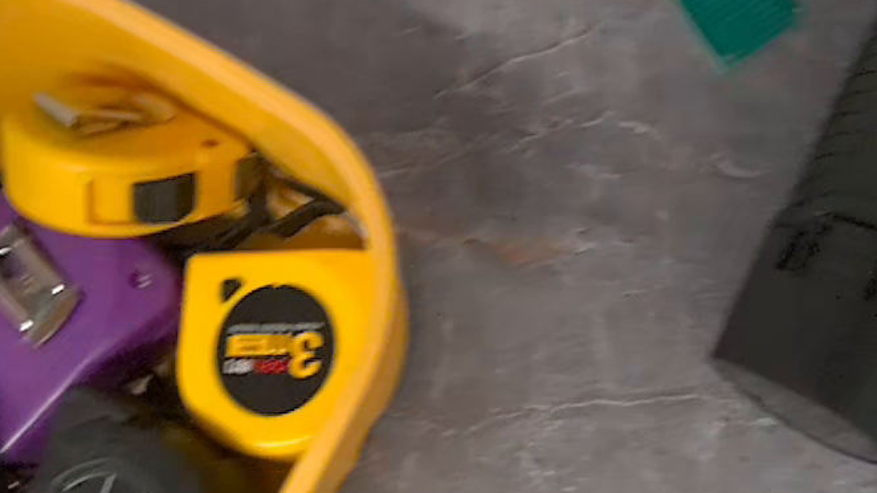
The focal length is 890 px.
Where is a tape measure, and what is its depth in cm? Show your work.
Location: (119, 164)
Edges: (3, 157), (257, 157)
Span in the image = 257 - 3 = 254 px
Physical span ≈ 6.9 cm
Depth = focal length × physical span / span in the image = 890 × 6.9 / 254 = 24.2 cm
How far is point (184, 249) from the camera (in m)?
0.28
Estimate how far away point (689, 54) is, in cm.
27.7
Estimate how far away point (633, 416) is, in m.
0.26
